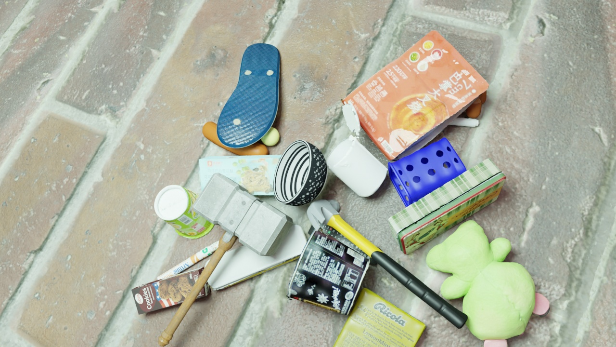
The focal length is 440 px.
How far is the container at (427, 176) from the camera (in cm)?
81.2
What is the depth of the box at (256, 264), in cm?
85.4
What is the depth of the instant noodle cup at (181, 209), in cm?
88.1
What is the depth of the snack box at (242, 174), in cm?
89.5
